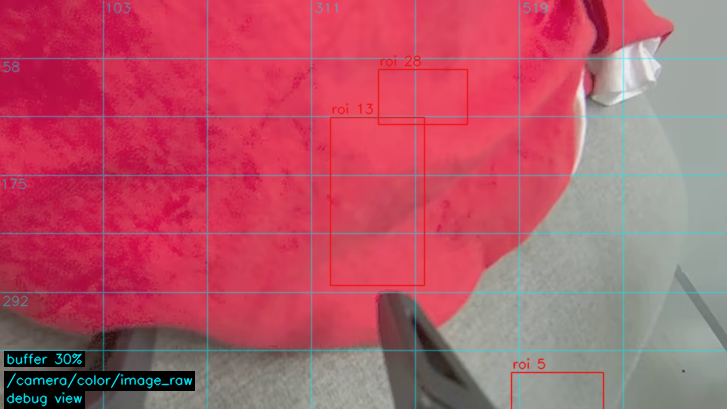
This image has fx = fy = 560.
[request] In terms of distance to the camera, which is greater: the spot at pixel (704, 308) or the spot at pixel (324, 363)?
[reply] the spot at pixel (704, 308)
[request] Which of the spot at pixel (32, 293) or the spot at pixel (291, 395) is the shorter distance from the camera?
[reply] the spot at pixel (32, 293)
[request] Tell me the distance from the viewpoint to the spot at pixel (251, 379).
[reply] approx. 124 mm
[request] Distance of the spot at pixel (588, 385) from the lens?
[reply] approx. 237 mm
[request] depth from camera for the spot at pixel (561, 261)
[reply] approx. 253 mm
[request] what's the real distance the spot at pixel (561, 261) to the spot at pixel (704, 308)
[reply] approx. 795 mm
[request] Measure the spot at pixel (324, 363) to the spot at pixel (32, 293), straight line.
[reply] approx. 79 mm
